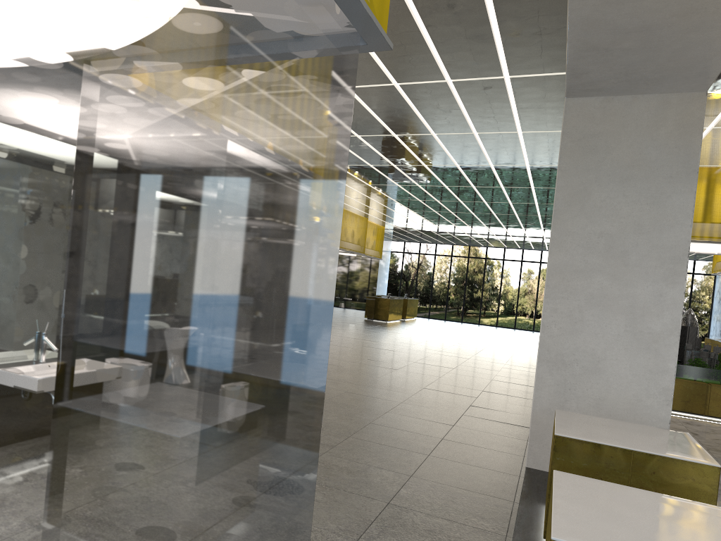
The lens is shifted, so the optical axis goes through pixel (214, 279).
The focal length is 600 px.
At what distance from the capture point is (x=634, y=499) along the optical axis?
4.13 metres

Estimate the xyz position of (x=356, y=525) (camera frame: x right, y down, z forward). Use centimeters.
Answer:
(143, 248, 608)

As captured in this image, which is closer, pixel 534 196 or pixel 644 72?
pixel 644 72

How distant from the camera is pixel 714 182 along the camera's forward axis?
1395cm

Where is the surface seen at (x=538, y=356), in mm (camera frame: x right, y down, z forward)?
(4696, 1119, 8722)

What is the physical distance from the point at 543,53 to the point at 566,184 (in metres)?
1.88

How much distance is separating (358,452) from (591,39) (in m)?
5.90

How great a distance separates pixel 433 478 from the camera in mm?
7798

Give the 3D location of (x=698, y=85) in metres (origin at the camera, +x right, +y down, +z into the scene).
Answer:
(6.18, -2.47, 7.66)

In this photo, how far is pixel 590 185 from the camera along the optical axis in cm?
845

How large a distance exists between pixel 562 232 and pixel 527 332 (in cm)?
3680

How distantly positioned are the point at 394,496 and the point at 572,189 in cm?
510

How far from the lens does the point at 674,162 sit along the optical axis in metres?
7.99

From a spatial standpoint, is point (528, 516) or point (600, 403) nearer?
point (528, 516)

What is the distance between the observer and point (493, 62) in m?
8.96

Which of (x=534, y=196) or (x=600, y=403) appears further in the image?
(x=534, y=196)

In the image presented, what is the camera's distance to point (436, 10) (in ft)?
24.5

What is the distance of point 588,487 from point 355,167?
15.0 m

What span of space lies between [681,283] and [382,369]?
31.6 ft

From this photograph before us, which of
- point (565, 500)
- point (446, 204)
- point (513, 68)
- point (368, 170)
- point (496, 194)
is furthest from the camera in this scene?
point (446, 204)

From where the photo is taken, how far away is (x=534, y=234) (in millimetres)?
32784

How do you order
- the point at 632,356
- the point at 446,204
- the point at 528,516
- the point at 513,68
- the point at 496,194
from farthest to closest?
the point at 446,204, the point at 496,194, the point at 513,68, the point at 632,356, the point at 528,516

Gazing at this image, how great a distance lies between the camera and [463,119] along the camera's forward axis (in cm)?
1210
